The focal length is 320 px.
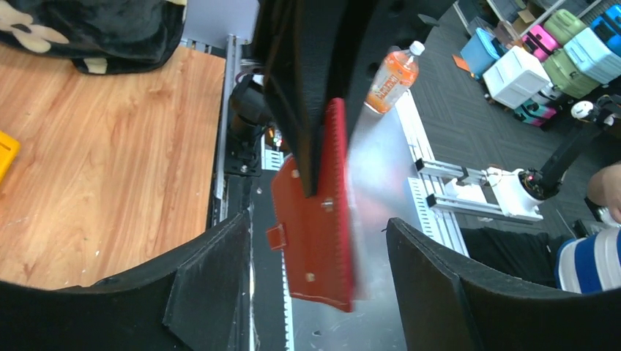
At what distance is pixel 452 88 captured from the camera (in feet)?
10.62

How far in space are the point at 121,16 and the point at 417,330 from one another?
621 mm

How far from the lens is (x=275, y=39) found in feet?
0.56

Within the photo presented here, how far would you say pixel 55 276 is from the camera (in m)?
0.39

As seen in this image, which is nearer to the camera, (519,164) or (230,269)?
(230,269)

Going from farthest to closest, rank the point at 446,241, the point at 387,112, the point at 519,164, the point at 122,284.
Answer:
the point at 519,164 > the point at 387,112 > the point at 446,241 > the point at 122,284

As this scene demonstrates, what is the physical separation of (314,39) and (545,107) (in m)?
4.30

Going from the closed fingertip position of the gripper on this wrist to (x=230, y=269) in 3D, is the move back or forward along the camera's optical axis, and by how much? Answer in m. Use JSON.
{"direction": "back", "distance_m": 0.024}

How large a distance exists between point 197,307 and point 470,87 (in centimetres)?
394.8

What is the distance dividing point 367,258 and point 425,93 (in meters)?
2.65

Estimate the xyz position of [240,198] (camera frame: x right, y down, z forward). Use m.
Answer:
(-0.135, 0.035, 0.566)

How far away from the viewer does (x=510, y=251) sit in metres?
0.95

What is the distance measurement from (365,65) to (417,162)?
720 mm

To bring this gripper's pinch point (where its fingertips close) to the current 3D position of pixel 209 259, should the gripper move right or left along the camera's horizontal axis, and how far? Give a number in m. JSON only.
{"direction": "left", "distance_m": 0.033}

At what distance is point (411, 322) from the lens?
108 millimetres

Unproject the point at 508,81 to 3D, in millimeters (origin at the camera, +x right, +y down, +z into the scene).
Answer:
(2007, -1016, 3267)

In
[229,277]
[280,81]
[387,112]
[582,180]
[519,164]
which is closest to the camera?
[229,277]

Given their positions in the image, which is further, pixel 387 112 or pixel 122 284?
pixel 387 112

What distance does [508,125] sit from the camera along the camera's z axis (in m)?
3.40

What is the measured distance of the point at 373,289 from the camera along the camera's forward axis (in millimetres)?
588

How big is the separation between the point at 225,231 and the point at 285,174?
102 mm

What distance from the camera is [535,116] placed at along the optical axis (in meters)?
3.56

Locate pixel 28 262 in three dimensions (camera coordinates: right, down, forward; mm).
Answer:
(-358, 104, 389)

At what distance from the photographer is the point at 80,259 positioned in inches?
16.26

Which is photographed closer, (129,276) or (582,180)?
(129,276)

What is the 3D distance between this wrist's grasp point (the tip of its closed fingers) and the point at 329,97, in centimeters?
6.8

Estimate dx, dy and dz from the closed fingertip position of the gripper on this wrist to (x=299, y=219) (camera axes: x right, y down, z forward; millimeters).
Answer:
(-10, 8, 52)
